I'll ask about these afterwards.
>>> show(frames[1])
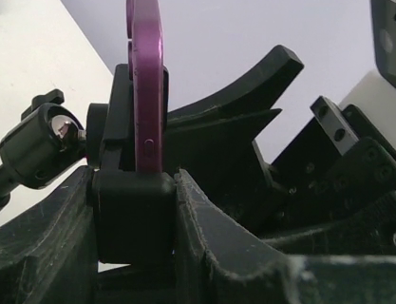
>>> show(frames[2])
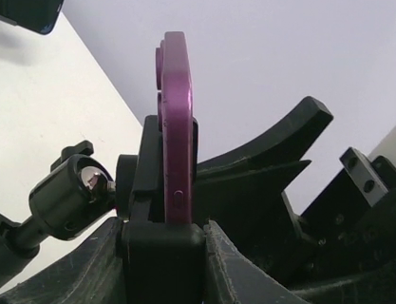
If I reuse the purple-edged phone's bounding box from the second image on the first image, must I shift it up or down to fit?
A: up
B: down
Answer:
A
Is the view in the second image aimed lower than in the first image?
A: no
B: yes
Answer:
A
